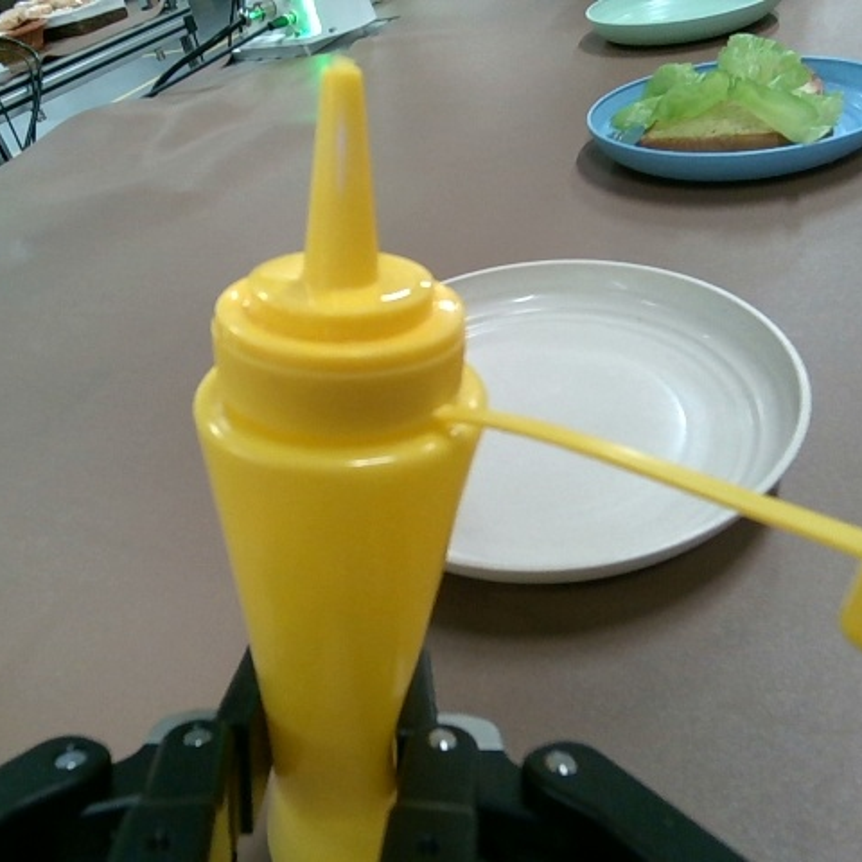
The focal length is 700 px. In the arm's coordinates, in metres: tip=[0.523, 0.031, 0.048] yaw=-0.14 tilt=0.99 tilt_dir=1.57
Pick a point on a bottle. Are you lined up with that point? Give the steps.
Bottle: pixel (336, 471)
Going straight down, the gripper lands at: (390, 786)
Gap right in the image ≈ 0.023 m (measured parallel to the ground, though from here the point appears left of the landing spot)
Gap up in the image ≈ -0.022 m (measured parallel to the ground, though from here the point appears above the landing spot)
Image right, in the arm's axes = (cos(yaw), sin(yaw)) = (cos(-0.14), sin(-0.14)) = (0.990, -0.140)
Image up, in the arm's axes = (-sin(yaw), cos(yaw)) = (0.140, 0.990)
Move = gap right · image right + gap up · image up = 0.023 · (0.990, -0.140) + (-0.022) · (0.140, 0.990) = (0.020, -0.025) m
Goal = tip + move = (0.523, 0.031) + (0.020, -0.025) = (0.543, 0.006) m
Length of the move = √(0.020² + (-0.025)²) = 0.032 m
Lined up (within 0.02 m)? 0.032 ≥ 0.02, so no
